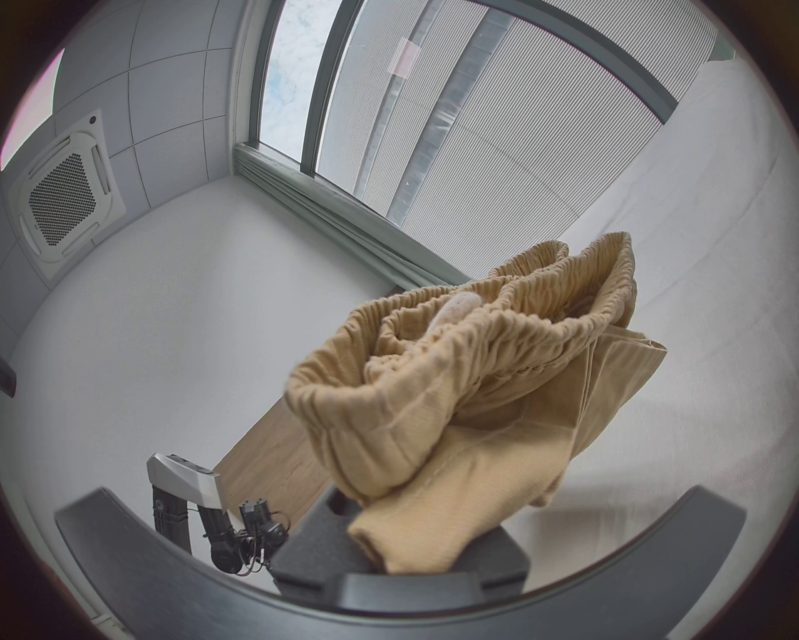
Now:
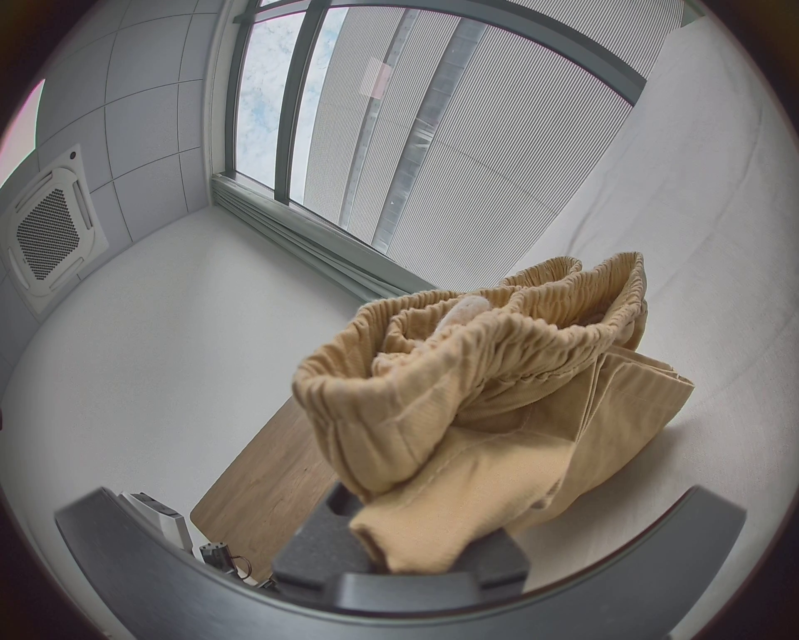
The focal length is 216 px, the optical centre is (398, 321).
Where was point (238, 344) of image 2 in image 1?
[261, 312]
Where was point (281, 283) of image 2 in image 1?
[304, 255]
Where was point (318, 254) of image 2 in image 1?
[344, 229]
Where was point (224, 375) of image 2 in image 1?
[247, 342]
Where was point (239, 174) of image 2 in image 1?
[262, 144]
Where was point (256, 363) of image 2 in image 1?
[279, 331]
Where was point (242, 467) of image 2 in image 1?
[262, 432]
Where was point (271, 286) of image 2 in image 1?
[294, 258]
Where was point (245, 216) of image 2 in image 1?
[269, 186]
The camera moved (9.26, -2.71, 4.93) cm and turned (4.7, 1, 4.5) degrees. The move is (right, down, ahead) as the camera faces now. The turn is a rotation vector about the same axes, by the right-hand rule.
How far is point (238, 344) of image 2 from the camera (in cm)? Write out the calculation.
Same point in image 1: (261, 312)
Lens distortion: too large to triangulate
Depth ~ 96.4 cm
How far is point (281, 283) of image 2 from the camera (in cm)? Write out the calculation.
Same point in image 1: (304, 255)
Lens distortion: too large to triangulate
Depth ~ 127.8 cm
